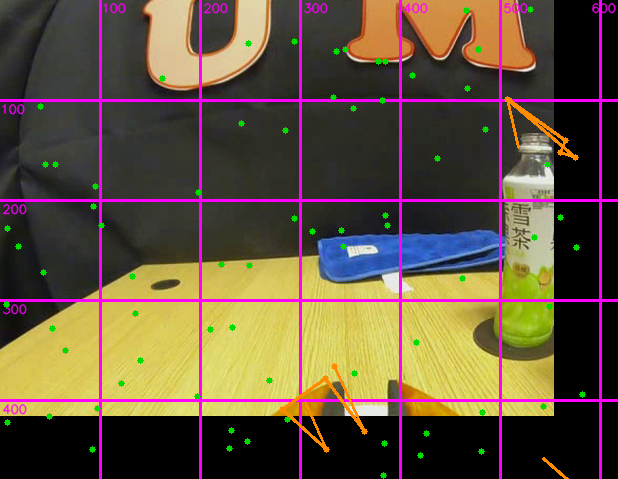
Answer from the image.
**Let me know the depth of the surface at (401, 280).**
Approximately 50.0 cm.

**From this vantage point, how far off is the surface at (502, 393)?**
Approximately 18.8 cm.

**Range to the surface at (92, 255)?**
Approximately 70.8 cm.

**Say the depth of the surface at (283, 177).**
Approximately 63.2 cm.

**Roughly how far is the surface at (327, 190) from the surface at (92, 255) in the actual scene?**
Approximately 56.3 cm.

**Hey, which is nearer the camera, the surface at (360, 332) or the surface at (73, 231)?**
The surface at (360, 332).

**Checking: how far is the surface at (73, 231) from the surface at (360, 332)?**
Approximately 67.2 cm.

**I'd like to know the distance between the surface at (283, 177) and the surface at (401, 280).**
Approximately 30.0 cm.

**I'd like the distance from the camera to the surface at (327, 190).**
Approximately 61.8 cm.

